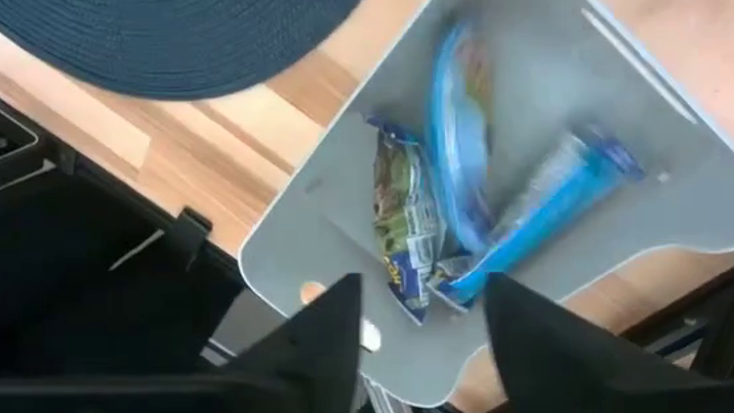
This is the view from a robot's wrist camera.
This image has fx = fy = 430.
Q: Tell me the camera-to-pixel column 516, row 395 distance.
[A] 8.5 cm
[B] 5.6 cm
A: A
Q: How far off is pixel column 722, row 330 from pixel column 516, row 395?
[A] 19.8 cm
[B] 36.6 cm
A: A
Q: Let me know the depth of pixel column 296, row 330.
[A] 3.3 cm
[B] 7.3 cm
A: B
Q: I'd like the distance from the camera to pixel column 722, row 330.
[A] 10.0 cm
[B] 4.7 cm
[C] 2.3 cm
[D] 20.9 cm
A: D
